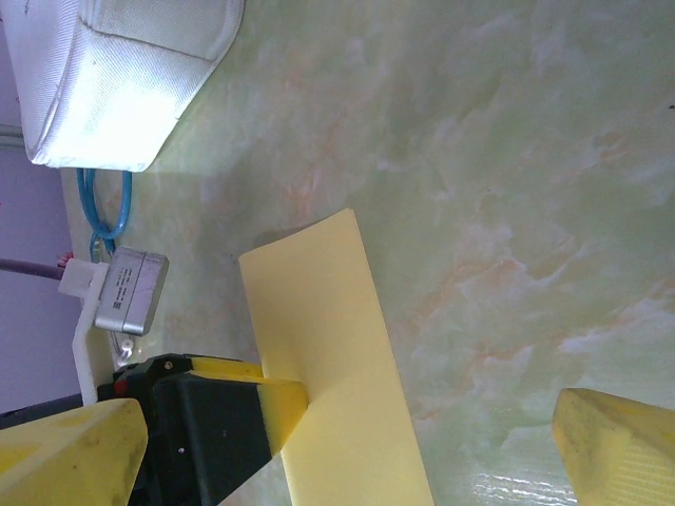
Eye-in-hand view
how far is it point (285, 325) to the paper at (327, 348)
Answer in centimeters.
4.0 centimeters
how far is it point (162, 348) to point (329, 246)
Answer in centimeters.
27.9 centimeters
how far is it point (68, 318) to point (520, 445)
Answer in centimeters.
77.0 centimeters
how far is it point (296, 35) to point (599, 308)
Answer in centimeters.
20.5 centimeters
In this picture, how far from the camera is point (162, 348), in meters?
0.418 meters
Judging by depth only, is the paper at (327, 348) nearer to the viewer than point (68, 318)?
yes
